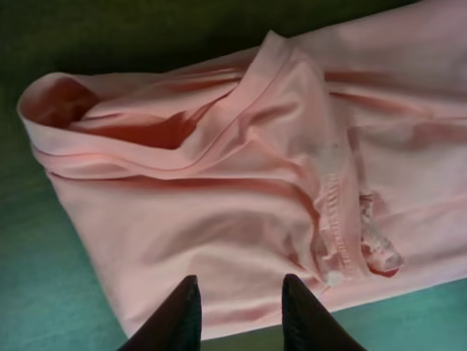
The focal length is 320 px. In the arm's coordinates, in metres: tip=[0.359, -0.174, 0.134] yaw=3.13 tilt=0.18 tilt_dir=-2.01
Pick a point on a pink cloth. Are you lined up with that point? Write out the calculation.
Pink cloth: at (336, 156)
Going straight down, the gripper lands at: (229, 177)
Gap right in the image ≈ 0.070 m
Gap up in the image ≈ 0.014 m
Image right, in the arm's axes = (cos(yaw), sin(yaw)) = (cos(3.13), sin(3.13)) = (-1.000, 0.012)
Image up, in the arm's axes = (-sin(yaw), cos(yaw)) = (-0.012, -1.000)
Move = gap right × image right + gap up × image up = 0.070 × (-1.000, 0.012) + 0.014 × (-0.012, -1.000) = (-0.070, -0.013) m
Target = tip + move = (0.359, -0.174) + (-0.070, -0.013) = (0.289, -0.187) m
Length of the move = √((-0.070)² + (-0.013)²) = 0.071 m
Lined up (within 0.02 m)? 0.071 ≥ 0.02, so no
